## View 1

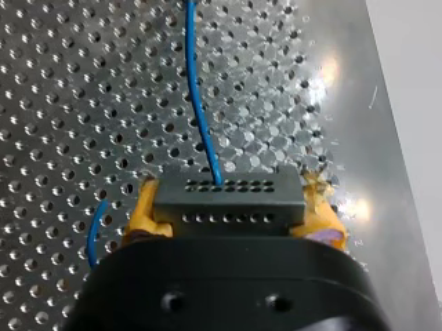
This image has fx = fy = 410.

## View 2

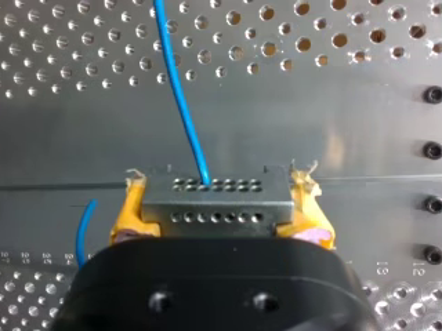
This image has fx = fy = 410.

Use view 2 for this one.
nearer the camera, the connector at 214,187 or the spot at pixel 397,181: The connector at 214,187.
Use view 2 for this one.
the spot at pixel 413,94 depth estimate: 22.8 centimetres.
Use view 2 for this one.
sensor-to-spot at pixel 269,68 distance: 24.7 centimetres.
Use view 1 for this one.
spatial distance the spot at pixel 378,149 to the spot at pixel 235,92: 11.9 centimetres.
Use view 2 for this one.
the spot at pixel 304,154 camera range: 25.0 centimetres.
